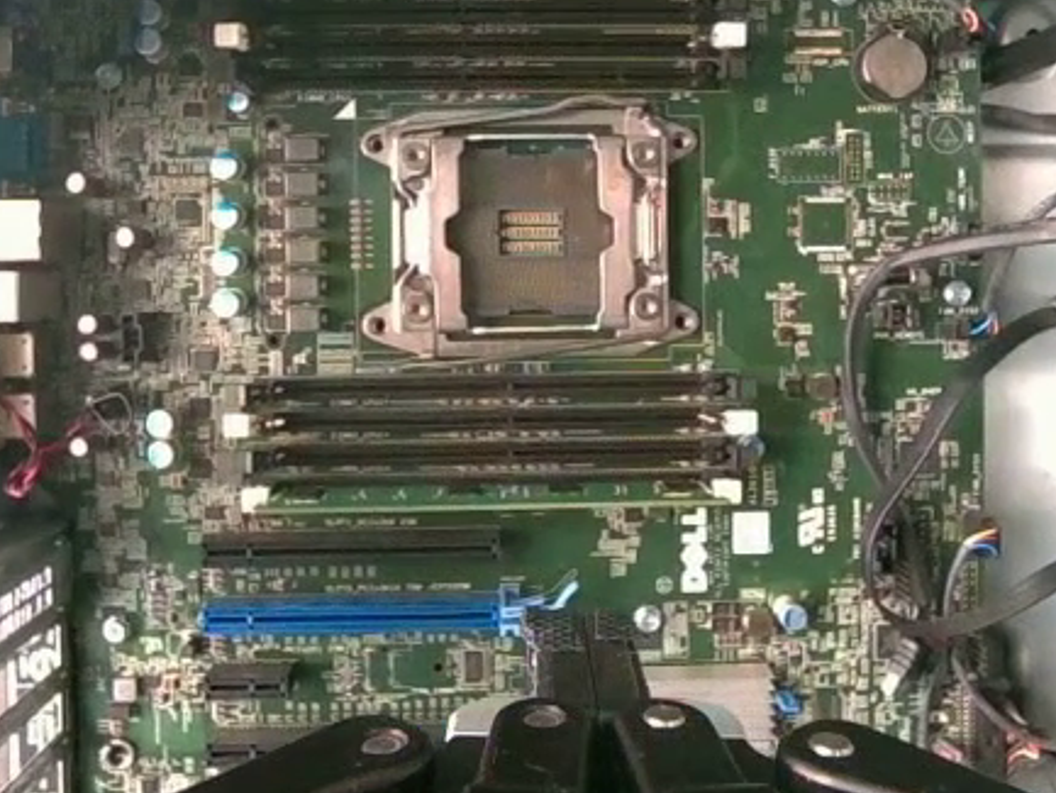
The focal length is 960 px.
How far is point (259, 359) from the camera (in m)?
0.301
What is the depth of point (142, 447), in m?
0.300
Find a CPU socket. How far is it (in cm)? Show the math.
Location: (530, 215)
Edge pixels: (393, 234), (666, 227)
Size in pixels = √((666 - 393)² + (234 - 227)²) = 273 px
Physical size ≈ 8.5 cm
Depth = focal length · physical size / size in pixels = 960 · 8.5 / 273 = 29.9 cm
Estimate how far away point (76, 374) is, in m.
0.297
